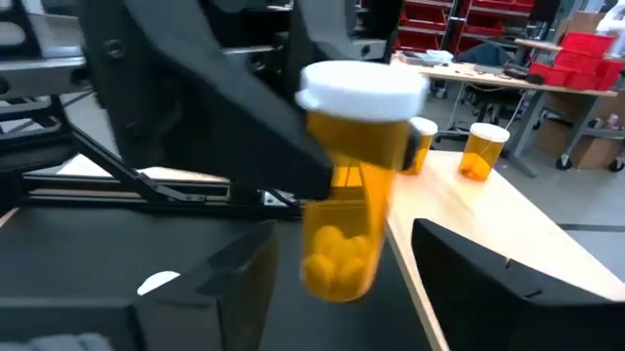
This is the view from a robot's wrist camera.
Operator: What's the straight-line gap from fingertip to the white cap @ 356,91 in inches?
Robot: 2.2 in.
